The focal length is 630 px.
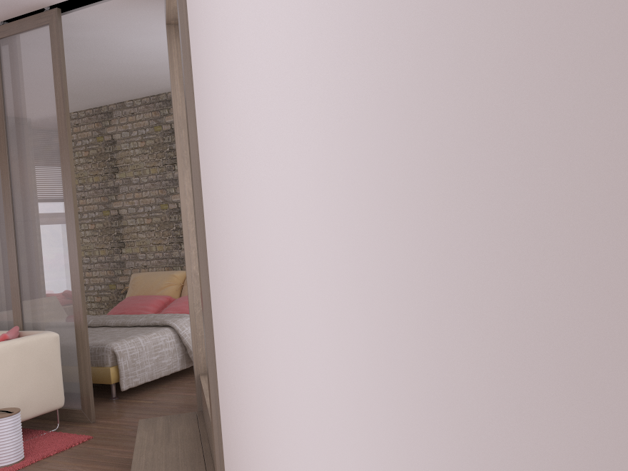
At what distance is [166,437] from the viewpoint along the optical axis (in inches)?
143

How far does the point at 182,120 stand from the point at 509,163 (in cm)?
405

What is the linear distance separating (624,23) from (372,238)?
26 cm

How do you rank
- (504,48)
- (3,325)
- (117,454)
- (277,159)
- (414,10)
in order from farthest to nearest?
(3,325) > (117,454) > (277,159) > (414,10) > (504,48)

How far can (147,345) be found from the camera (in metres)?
5.87

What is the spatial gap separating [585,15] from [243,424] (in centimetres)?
135

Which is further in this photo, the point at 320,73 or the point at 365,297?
the point at 320,73

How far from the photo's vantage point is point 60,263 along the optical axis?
16.5 ft

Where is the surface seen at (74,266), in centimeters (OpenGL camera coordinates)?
(-186, -24, -493)

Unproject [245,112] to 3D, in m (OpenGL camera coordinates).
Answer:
(-0.11, 0.19, -1.00)

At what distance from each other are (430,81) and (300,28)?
11.7 inches

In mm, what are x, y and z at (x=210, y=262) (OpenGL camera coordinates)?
(-342, -91, -2103)

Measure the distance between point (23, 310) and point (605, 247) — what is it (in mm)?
5653

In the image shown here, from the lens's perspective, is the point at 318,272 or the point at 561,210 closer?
the point at 561,210

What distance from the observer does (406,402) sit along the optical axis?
1.28 ft

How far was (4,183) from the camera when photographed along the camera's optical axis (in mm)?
5254

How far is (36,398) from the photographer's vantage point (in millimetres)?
4598

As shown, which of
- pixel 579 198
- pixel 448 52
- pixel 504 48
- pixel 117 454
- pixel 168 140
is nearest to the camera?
pixel 579 198

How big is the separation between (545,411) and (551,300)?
44mm

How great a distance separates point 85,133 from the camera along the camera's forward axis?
28.5 feet

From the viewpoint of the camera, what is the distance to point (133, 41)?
5.93 metres

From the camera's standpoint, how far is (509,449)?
0.27 metres
